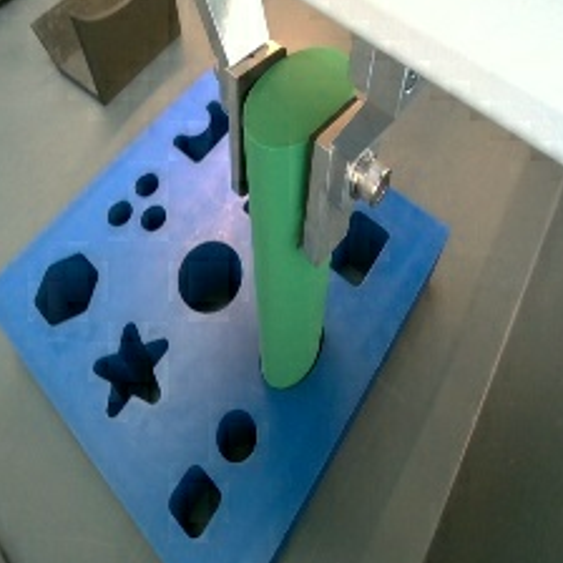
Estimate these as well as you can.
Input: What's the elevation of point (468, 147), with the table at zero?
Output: About 0.0 cm.
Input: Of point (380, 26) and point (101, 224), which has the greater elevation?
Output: Point (380, 26).
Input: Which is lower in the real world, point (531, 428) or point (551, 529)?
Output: Point (531, 428).
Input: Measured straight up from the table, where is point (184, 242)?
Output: About 4.9 cm.
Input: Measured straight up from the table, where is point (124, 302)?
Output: About 4.9 cm.
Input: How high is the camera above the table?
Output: About 26.2 cm.
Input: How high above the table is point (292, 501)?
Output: About 4.9 cm.
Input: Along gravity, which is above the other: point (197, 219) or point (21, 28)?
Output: Point (197, 219).
